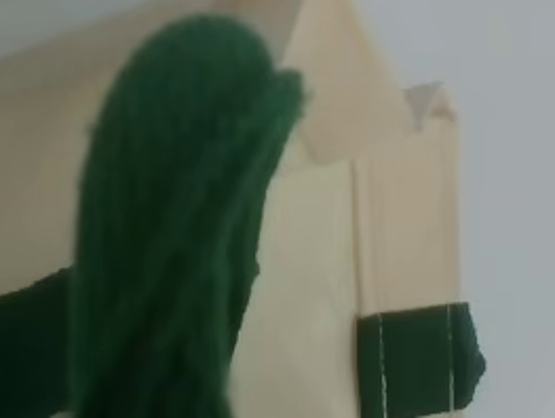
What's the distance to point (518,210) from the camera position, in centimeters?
47.9 centimeters.
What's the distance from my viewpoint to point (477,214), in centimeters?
47.4 centimeters.
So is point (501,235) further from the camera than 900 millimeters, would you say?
No.
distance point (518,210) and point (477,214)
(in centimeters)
1.6 centimeters.
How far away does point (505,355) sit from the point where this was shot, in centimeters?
46.0 centimeters.
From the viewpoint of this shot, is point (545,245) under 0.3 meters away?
No.
